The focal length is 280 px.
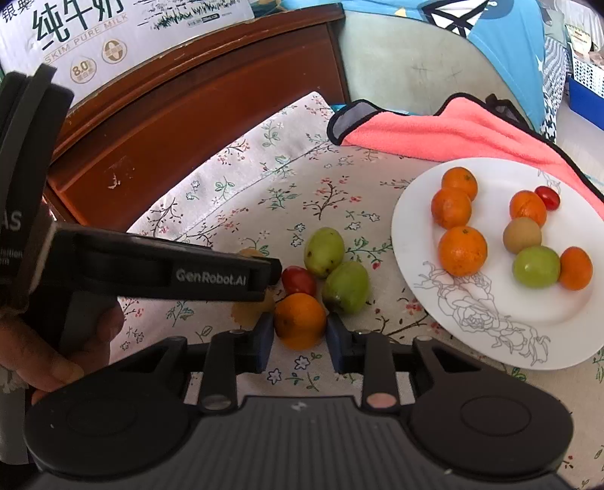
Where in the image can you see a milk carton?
[113,34]

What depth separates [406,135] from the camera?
266 millimetres

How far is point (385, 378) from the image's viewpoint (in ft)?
0.215

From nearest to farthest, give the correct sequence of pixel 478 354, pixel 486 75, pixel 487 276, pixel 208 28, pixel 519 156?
pixel 478 354, pixel 487 276, pixel 519 156, pixel 486 75, pixel 208 28

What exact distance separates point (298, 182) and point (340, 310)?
0.168 m

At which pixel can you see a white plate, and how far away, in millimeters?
(415, 241), 184 millimeters

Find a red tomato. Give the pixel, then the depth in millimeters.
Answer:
[298,280], 182 millimeters

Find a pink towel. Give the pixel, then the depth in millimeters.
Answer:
(453, 132), 241 millimeters

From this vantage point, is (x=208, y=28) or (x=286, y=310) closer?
(x=286, y=310)

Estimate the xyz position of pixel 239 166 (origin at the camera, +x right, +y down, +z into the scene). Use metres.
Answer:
(-0.069, -0.104, 0.318)

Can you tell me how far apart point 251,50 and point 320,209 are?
234mm

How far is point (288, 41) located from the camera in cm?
30.7

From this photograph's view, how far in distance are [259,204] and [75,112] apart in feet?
0.722

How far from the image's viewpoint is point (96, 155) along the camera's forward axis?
0.755ft

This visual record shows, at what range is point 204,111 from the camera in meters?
0.291

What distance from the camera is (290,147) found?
33.4 centimetres

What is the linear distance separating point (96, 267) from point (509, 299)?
0.699 feet

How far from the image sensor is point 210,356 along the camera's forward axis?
7.6 centimetres

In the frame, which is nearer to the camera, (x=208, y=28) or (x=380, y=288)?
(x=380, y=288)

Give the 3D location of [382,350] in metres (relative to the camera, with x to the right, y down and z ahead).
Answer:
(0.026, 0.030, 0.081)

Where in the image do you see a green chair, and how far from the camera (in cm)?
(407, 75), 32.7 cm

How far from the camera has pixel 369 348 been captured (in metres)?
0.084

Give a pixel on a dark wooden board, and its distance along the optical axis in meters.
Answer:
(189, 113), 0.280 meters
